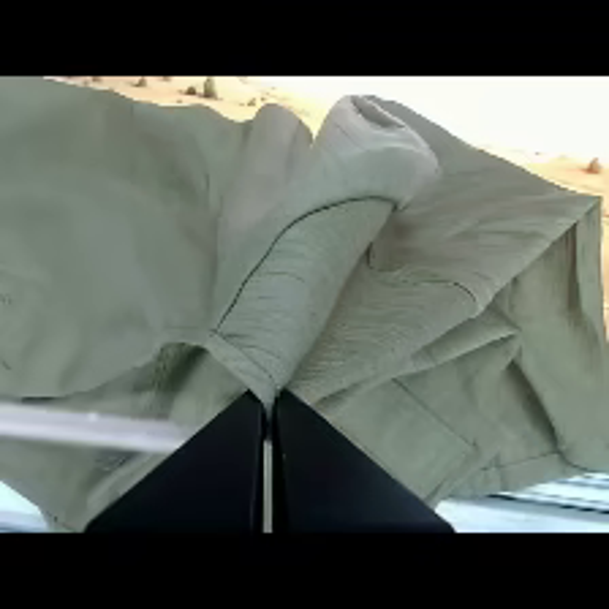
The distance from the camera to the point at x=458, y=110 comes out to 38.5 centimetres.
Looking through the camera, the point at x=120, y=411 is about 42.8 centimetres away.
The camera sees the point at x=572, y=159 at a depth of 38.0 centimetres.
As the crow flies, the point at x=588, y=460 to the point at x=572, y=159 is 19.1 centimetres.
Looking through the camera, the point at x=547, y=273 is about 39.1 centimetres away.
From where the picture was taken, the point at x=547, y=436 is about 41.7 centimetres away.
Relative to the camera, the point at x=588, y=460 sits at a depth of 40.5 centimetres.
